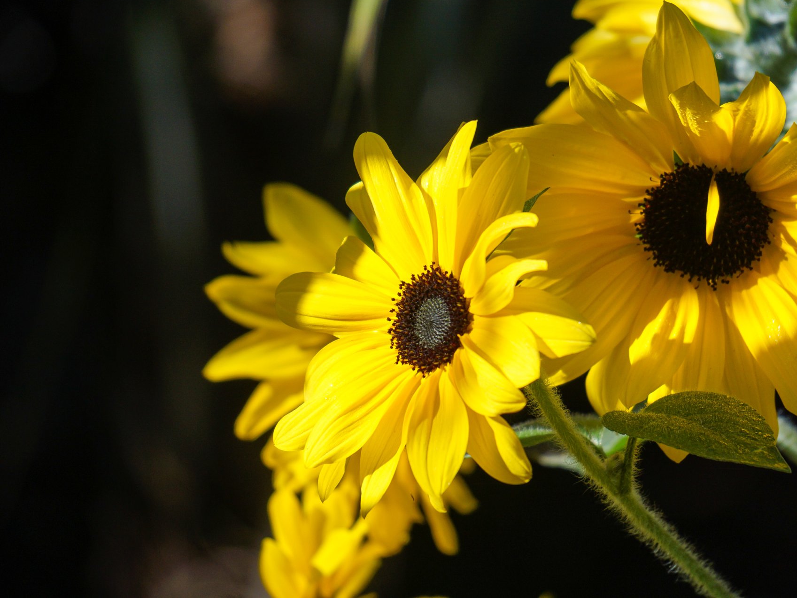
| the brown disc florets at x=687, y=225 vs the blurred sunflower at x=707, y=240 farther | the brown disc florets |
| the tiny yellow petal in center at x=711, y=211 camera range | 0.27 m |
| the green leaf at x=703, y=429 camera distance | 0.24 m |
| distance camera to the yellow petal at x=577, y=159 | 0.28 m |
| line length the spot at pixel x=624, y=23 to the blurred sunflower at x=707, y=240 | 0.12 m |
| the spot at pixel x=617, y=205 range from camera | 0.30 m |
